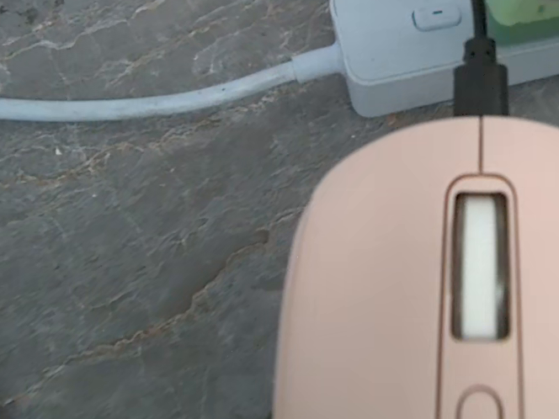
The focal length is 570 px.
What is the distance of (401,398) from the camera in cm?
7.4

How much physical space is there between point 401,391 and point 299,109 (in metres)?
0.168

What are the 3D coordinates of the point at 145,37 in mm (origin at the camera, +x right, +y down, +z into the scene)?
(-51, -66, 252)

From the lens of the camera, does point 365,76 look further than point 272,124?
No

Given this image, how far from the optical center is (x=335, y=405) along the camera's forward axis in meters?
0.078

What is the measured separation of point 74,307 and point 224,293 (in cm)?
4.4

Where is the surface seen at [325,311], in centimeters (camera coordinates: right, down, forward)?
(0.7, 1.3, 8.3)

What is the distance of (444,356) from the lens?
0.240ft

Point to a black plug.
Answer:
[479, 80]

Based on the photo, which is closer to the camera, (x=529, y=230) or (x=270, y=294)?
(x=529, y=230)

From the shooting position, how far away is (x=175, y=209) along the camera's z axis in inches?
8.87

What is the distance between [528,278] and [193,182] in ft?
0.552

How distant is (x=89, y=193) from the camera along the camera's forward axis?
0.762 feet

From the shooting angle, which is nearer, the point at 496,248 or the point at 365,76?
the point at 496,248

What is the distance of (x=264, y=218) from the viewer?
8.65 inches

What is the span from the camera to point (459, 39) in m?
0.201

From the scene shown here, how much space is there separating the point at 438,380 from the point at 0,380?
0.173 metres

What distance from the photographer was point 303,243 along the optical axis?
8.9 cm
